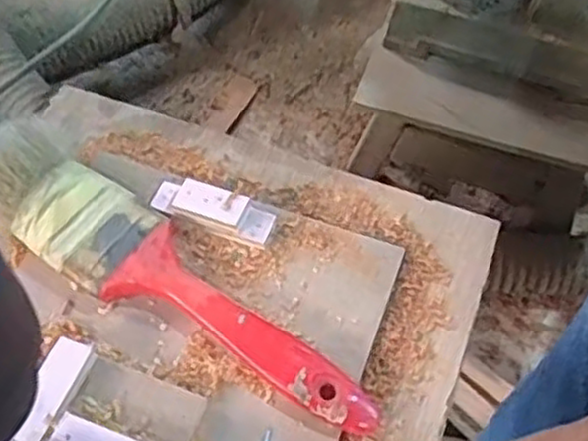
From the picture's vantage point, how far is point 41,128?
1.172 feet

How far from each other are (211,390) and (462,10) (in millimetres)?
539

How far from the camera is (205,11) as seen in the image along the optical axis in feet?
3.685

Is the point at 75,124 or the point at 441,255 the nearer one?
the point at 441,255

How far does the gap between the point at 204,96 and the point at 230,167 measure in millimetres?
701

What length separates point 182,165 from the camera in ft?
1.249

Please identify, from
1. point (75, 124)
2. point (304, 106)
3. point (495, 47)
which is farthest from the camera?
point (304, 106)

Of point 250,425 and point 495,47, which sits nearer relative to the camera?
point 250,425

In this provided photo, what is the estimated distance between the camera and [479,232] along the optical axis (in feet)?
1.204

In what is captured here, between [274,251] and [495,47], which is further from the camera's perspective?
[495,47]

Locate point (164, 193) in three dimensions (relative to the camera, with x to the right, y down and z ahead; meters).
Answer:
(-0.063, -0.013, 0.357)

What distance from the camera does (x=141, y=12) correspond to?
41.99 inches

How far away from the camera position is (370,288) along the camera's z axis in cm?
33.9

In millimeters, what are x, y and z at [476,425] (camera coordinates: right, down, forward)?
(194, 219, 793)

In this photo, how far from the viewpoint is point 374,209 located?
1.212 ft

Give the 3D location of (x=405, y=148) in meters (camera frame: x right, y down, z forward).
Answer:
(0.134, -0.087, 0.891)

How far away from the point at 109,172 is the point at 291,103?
0.702 meters

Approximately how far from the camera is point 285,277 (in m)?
0.341

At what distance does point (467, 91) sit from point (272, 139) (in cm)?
35.1

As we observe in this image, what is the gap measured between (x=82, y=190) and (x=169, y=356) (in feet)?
0.292

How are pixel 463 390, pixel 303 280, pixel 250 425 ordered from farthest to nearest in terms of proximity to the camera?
pixel 463 390, pixel 303 280, pixel 250 425

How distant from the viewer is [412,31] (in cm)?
75.0

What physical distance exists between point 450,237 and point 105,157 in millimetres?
180
